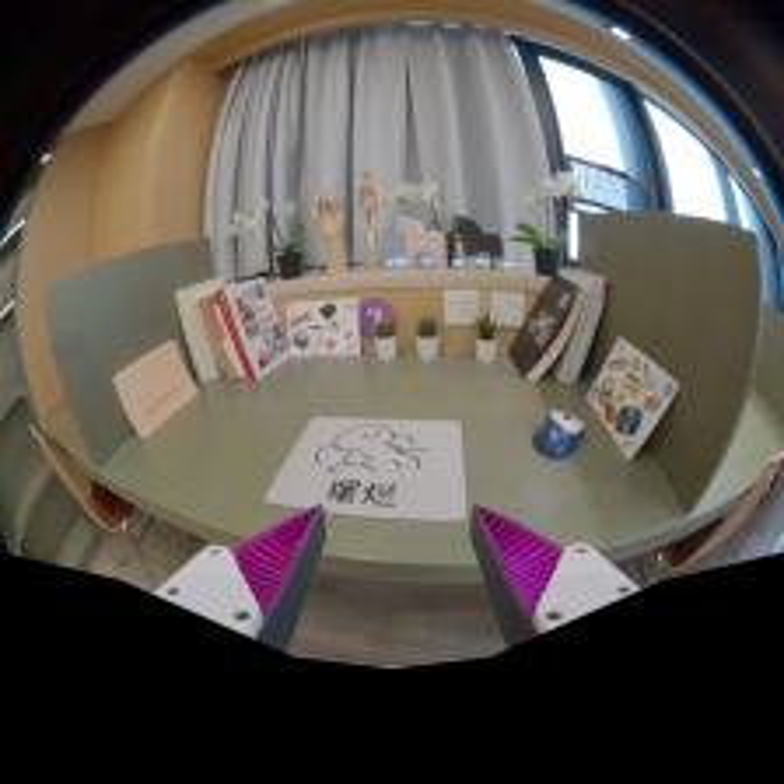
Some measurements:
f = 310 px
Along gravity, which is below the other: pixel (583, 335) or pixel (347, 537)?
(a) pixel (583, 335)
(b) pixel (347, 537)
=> (b)
